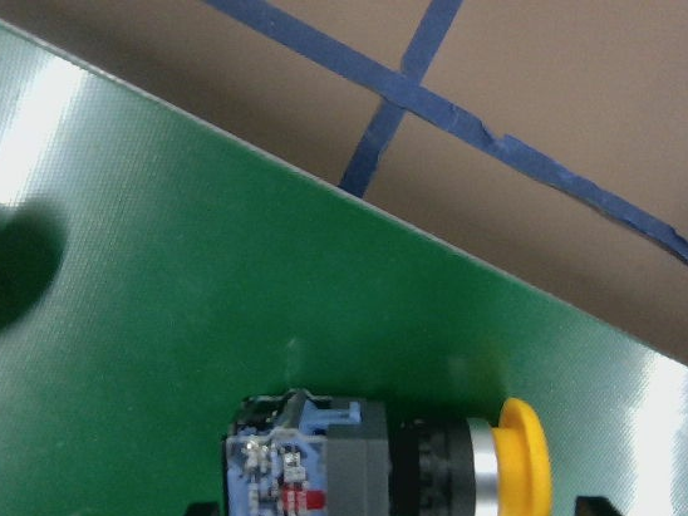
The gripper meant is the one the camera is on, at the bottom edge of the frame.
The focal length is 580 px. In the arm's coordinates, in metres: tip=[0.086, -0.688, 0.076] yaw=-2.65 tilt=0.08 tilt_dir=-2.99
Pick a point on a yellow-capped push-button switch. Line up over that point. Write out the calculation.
Yellow-capped push-button switch: pixel (372, 483)
Spot straight below the gripper: (393, 511)
Gap right in the image ≈ -0.008 m
Gap up in the image ≈ 0.020 m
Image right, in the arm's axes = (cos(yaw), sin(yaw)) = (cos(-2.65), sin(-2.65)) = (-0.882, -0.472)
Image up, in the arm's axes = (-sin(yaw), cos(yaw)) = (0.472, -0.882)
Move = gap right × image right + gap up × image up = -0.008 × (-0.882, -0.472) + 0.020 × (0.472, -0.882) = (0.016, -0.014) m
New position = tip + move = (0.086, -0.688) + (0.016, -0.014) = (0.102, -0.702) m
Length of the move = √(0.016² + (-0.014)²) = 0.021 m
Lined up already (within 0.02 m)? 0.021 ≥ 0.02, so no
